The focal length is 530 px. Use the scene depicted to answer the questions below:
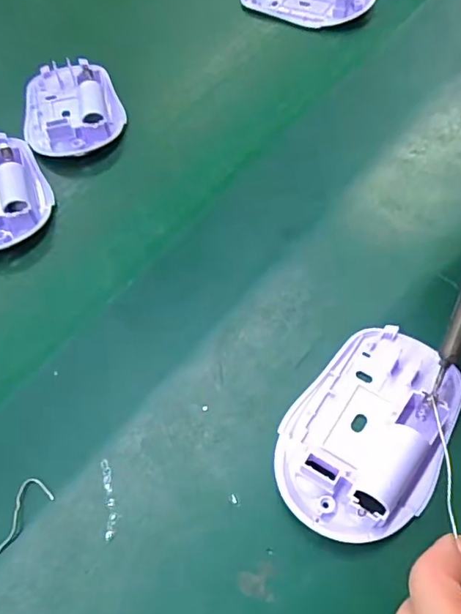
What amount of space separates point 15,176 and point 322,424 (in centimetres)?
21.2

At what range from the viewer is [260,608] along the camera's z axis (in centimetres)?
18.2

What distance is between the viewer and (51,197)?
0.306 m

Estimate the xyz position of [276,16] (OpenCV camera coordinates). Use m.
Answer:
(0.033, -0.208, 0.404)

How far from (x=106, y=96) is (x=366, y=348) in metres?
0.226

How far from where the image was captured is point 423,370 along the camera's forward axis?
9.04 inches

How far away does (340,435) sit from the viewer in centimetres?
21.6

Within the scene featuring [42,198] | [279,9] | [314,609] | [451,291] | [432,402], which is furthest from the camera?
[279,9]

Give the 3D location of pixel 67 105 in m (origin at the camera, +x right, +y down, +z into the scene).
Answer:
(-0.104, -0.128, 0.352)

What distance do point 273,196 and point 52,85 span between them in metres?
0.174

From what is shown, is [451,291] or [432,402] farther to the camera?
[451,291]

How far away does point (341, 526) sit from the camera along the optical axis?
193 millimetres

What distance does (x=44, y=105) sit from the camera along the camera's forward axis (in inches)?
13.90

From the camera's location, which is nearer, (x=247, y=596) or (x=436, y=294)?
(x=247, y=596)

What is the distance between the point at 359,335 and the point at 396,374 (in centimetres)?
2.4

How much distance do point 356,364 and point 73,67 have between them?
0.277m

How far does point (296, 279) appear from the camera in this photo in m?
0.267

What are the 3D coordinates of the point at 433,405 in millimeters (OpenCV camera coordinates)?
(82, 40, 210)

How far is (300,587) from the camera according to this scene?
186mm

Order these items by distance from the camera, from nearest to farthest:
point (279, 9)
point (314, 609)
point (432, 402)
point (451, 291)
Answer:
point (314, 609), point (432, 402), point (451, 291), point (279, 9)

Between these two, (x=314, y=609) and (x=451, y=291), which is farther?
(x=451, y=291)

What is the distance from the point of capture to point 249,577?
189mm
